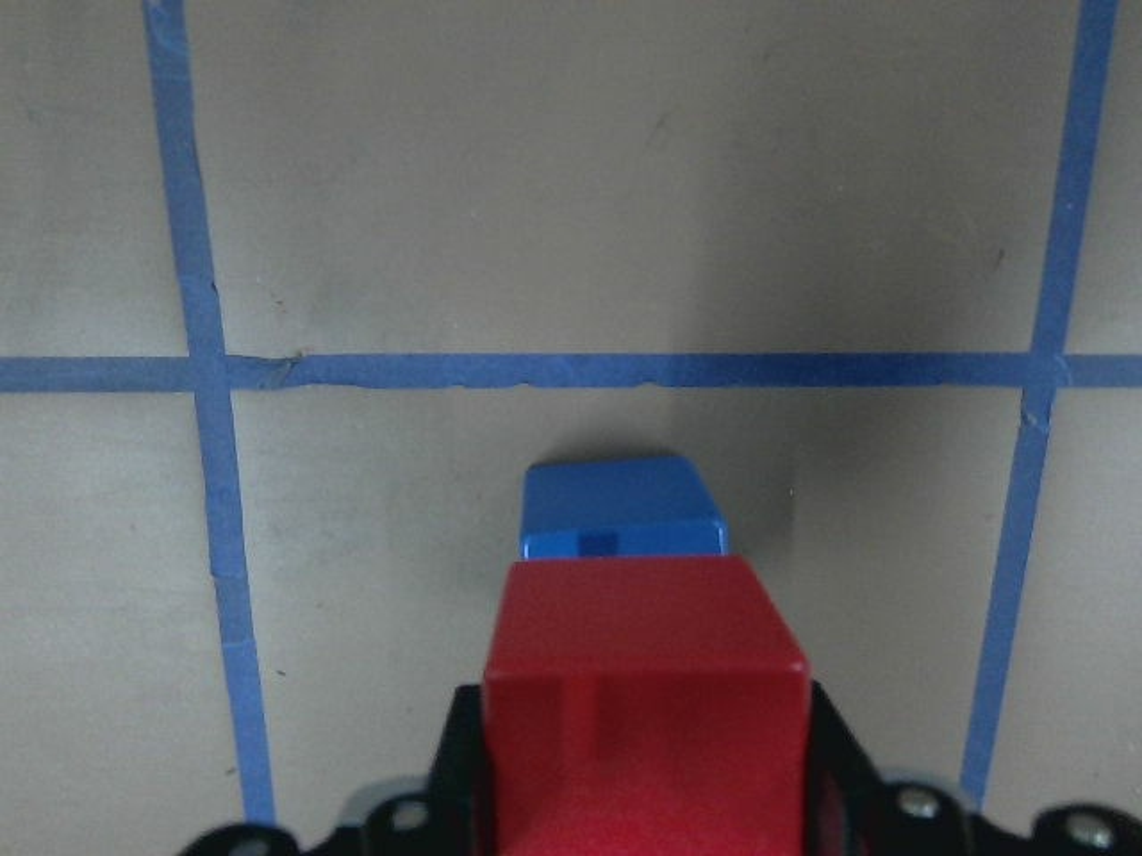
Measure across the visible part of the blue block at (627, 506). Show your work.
Actual size ≈ 4.8 cm
Opposite edges: (524, 509), (715, 504)
Size in pixels = √((715 - 524)² + (509 - 504)²) = 191 px
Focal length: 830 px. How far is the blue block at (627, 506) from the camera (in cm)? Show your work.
Distance from the camera = focal length × actual size / size in pixels = 830 × 4.8 / 191 = 20.9 cm
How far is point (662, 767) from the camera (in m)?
0.130
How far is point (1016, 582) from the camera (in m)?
0.256
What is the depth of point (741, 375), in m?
0.234
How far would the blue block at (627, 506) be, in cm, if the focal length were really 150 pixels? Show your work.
Distance from the camera = focal length × actual size / size in pixels = 150 × 4.8 / 191 = 3.8 cm
